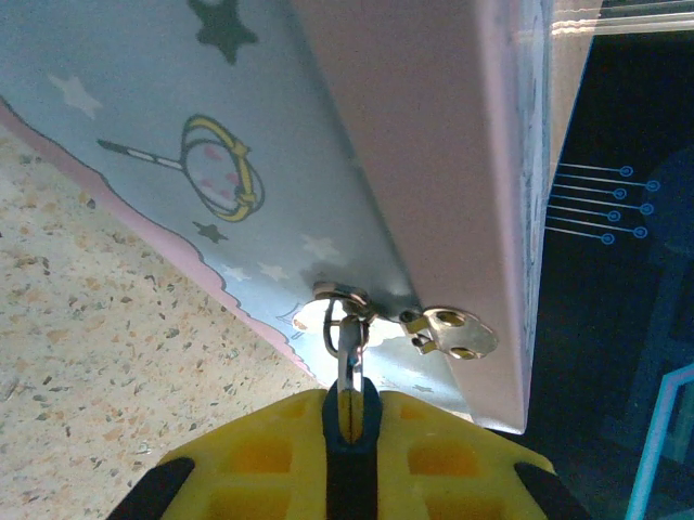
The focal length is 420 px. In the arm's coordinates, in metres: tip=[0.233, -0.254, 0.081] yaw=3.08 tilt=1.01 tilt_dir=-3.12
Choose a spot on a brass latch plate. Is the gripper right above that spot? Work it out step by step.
Brass latch plate: pixel (450, 329)
Where the gripper would land: (159, 322)
Gap right in the picture ~ 0.008 m
Gap up in the picture ~ 0.024 m
Picture right, in the arm's axes = (cos(yaw), sin(yaw)) = (cos(3.08), sin(3.08)) = (-0.998, 0.062)
Picture up, in the arm's axes = (-sin(yaw), cos(yaw)) = (-0.062, -0.998)
Move = gap right * picture right + gap up * picture up = 0.008 * (-0.998, 0.062) + 0.024 * (-0.062, -0.998) = (-0.009, -0.023) m
Goal = tip + move = (0.233, -0.254) + (-0.009, -0.023) = (0.224, -0.277) m
Length of the move = sqrt((-0.009)**2 + (-0.023)**2) = 0.025 m
Lined up (within 0.02 m)? 0.025 >= 0.02, so no
